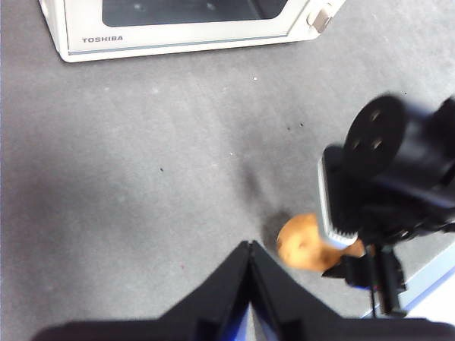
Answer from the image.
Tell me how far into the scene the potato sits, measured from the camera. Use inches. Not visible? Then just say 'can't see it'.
As far as I can tell, the potato is 14.2 inches from the camera.
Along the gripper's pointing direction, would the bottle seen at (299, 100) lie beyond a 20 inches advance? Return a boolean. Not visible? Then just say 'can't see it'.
can't see it
